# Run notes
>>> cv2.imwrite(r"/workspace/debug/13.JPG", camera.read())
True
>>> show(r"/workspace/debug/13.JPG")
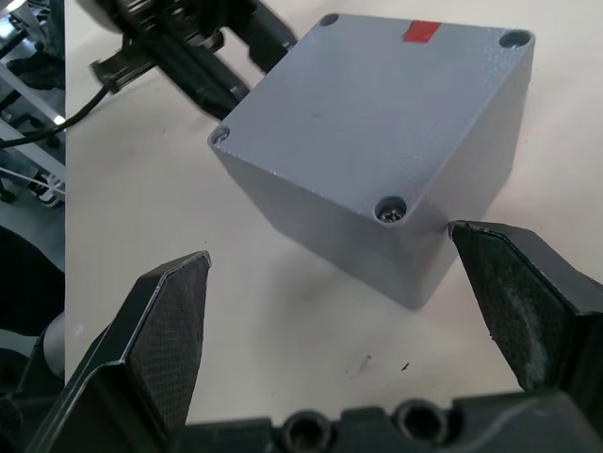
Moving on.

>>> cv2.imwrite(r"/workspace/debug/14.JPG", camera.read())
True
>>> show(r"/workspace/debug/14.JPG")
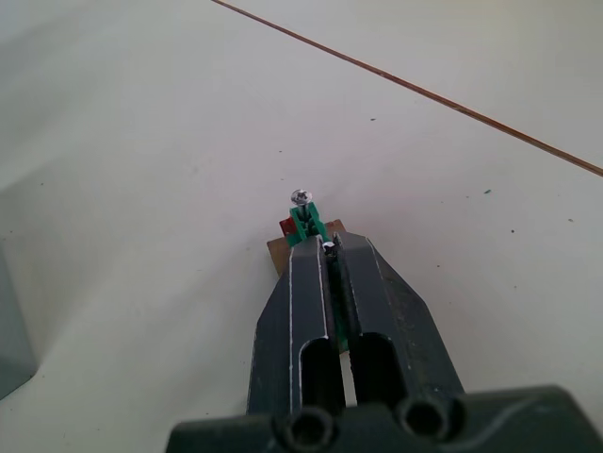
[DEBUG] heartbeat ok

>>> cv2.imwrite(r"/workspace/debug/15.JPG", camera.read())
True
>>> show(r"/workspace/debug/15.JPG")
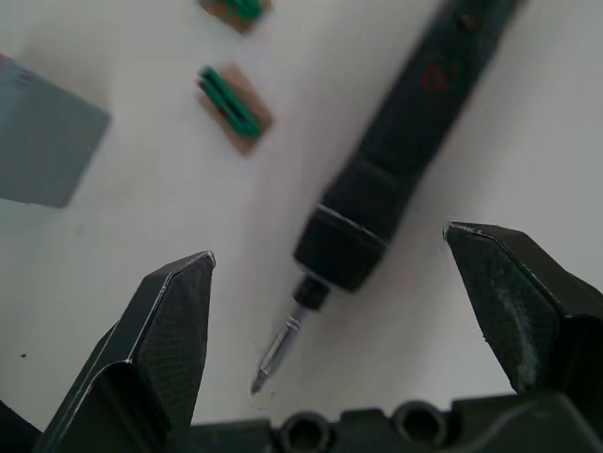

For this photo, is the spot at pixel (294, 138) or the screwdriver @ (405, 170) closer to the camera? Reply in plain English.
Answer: The screwdriver @ (405, 170), by the look of it.
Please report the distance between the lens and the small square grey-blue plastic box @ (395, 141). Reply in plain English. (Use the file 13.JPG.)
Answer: 9.4 cm.
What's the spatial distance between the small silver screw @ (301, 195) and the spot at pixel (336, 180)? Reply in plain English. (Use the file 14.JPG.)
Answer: That's roughly 3.1 cm.
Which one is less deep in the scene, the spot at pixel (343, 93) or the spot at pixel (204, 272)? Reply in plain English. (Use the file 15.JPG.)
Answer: The spot at pixel (204, 272), I think.
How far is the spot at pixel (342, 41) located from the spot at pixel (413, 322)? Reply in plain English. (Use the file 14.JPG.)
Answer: roughly 17.7 cm
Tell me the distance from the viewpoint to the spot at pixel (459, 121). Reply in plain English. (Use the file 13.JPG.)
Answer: Roughly 9.2 cm.
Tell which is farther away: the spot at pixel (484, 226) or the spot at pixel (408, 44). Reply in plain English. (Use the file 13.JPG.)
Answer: The spot at pixel (408, 44), I'd say.
